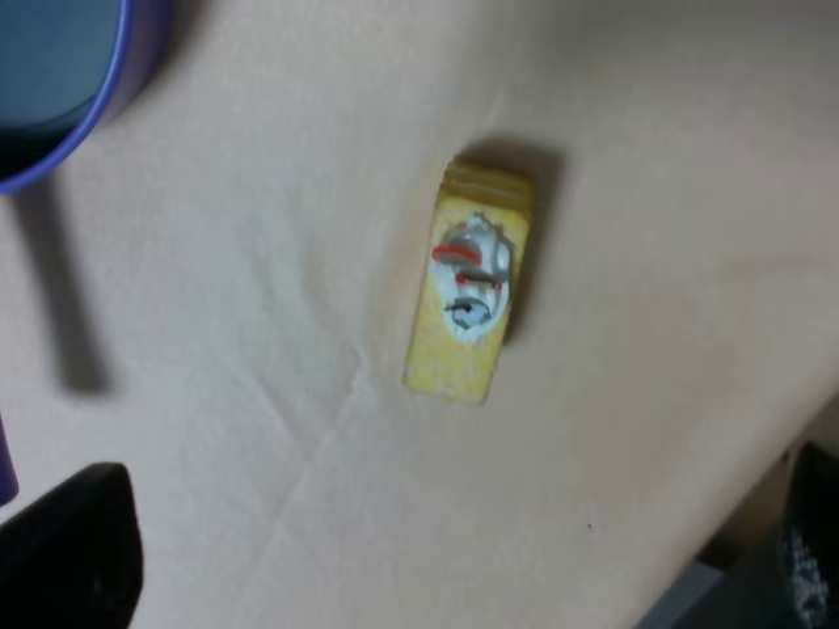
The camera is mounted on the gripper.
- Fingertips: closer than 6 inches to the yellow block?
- Yep.
